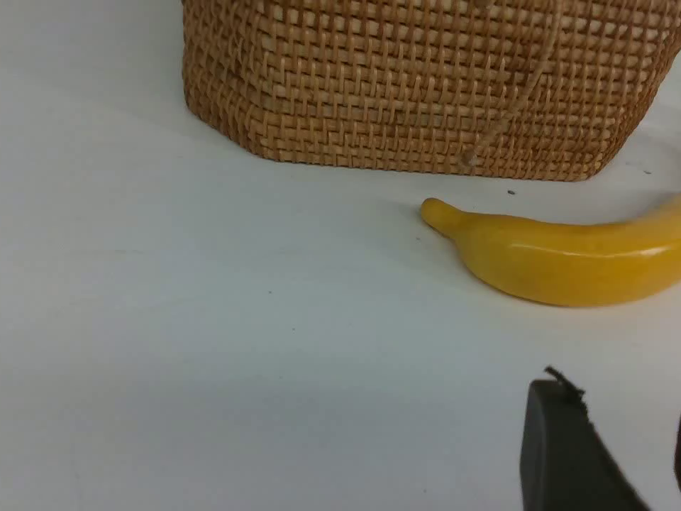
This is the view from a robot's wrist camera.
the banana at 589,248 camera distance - 261mm.
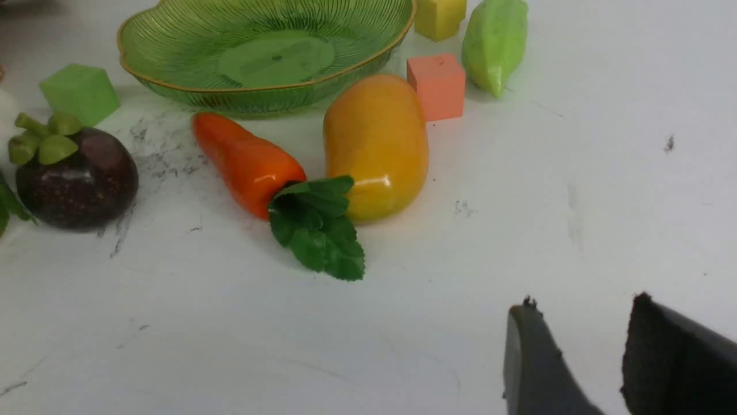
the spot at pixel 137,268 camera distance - 301mm.
